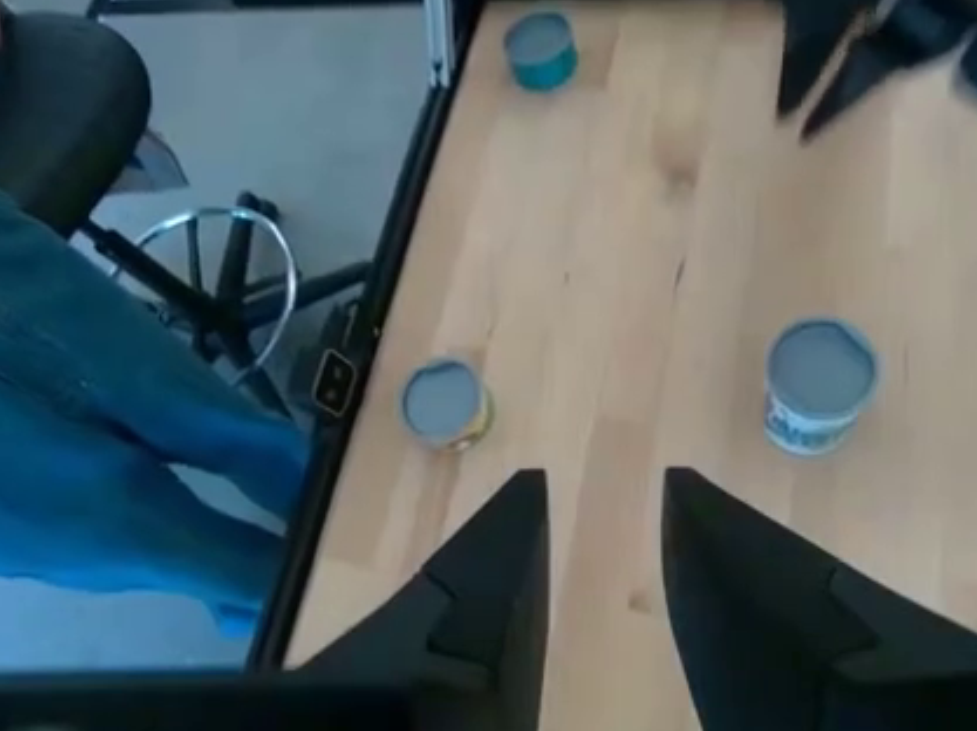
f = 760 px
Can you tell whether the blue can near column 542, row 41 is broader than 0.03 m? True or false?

true

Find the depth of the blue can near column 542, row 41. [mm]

about 667 mm

